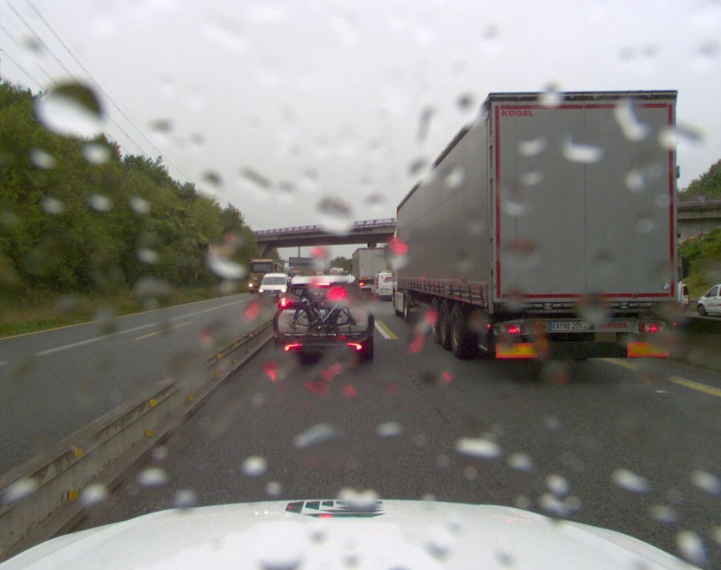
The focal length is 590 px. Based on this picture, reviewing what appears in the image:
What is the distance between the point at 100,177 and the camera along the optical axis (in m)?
41.6

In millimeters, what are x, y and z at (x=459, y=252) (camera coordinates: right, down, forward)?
(1317, -439, 8195)

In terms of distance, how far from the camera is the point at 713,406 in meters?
7.14

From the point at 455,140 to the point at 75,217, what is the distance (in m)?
24.4

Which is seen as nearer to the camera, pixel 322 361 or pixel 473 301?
pixel 473 301

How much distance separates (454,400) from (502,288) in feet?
5.29

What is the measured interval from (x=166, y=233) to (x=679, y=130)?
44.8m

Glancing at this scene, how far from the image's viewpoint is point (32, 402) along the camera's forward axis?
7.13 metres

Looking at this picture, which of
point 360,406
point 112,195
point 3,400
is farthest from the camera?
point 112,195

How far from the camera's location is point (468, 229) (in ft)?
26.8

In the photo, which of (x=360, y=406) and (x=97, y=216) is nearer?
(x=360, y=406)

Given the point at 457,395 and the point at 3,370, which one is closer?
the point at 457,395

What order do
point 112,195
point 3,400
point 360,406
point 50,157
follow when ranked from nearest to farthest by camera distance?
point 3,400, point 360,406, point 50,157, point 112,195

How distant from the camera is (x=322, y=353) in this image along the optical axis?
31.4 ft

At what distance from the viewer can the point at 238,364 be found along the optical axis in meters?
9.48

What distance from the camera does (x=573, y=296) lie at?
806cm

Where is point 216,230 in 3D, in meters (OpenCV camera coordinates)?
(-17.02, -6.26, 67.92)

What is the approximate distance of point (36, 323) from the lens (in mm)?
18389

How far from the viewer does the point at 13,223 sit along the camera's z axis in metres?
22.4

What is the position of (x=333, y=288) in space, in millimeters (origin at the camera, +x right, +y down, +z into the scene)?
(-485, 47, 9710)

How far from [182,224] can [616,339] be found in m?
43.7

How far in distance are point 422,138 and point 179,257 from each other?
4206 cm

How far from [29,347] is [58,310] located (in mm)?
8701
